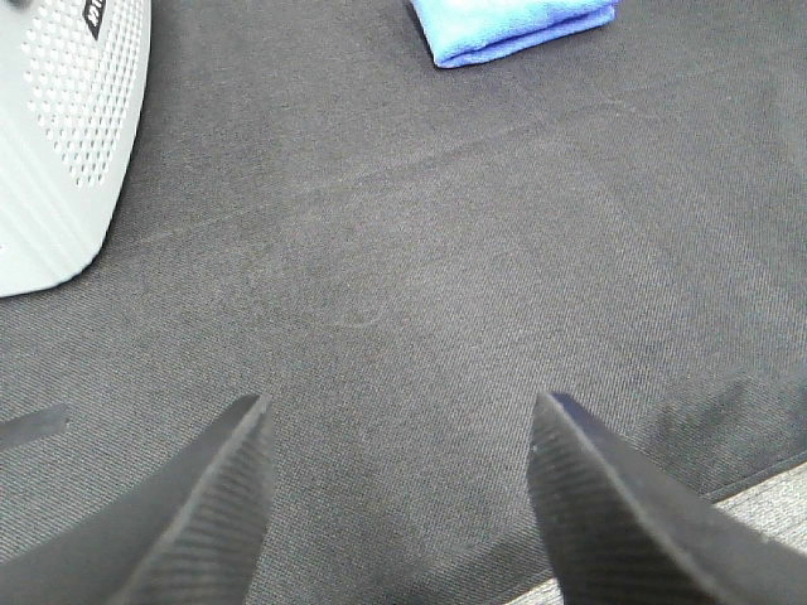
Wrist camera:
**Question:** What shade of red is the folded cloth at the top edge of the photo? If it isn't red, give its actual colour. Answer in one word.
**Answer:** Blue

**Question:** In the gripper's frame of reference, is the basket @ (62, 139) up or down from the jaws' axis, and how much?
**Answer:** 19 millimetres up.

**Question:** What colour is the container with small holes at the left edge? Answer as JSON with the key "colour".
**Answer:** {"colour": "white"}

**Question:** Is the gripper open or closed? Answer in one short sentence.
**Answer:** The gripper is open.

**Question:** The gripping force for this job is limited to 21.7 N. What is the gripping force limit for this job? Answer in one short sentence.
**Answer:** The gripping force limit is 21.7 N.

